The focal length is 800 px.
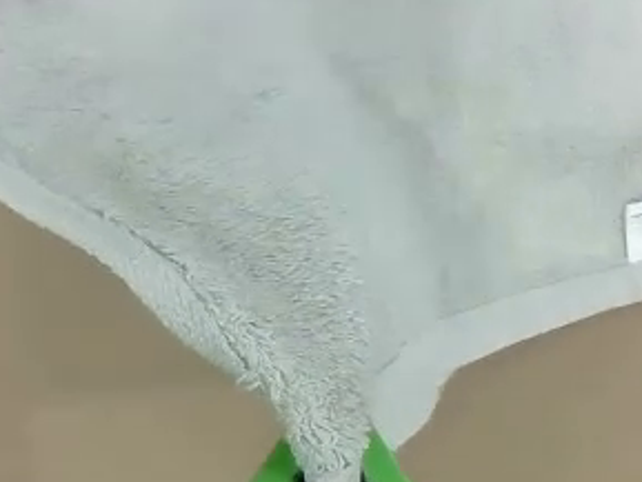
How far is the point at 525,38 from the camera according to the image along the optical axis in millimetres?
292

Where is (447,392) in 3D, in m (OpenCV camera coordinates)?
(0.051, 0.061, 0.320)

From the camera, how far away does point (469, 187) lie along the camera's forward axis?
30.2cm

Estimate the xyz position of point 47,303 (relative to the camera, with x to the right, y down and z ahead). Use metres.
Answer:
(-0.107, 0.024, 0.302)

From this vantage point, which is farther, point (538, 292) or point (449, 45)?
point (538, 292)

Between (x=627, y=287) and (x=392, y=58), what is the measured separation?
134 millimetres

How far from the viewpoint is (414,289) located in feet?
0.97

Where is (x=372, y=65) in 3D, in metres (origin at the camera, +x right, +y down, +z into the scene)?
(0.018, -0.064, 0.288)

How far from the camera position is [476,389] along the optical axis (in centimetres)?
32.3

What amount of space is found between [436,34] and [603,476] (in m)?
0.21

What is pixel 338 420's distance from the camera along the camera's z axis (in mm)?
131

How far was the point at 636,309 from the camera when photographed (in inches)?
12.65

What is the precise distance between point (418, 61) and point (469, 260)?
3.09 inches

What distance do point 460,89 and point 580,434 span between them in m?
0.16

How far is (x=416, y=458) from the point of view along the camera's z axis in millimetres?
327

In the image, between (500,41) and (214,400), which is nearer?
(500,41)

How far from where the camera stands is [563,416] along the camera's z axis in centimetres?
32.9

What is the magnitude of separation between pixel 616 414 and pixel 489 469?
6.1 cm

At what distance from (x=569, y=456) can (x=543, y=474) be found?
1.4 cm

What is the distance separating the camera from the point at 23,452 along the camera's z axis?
315 mm
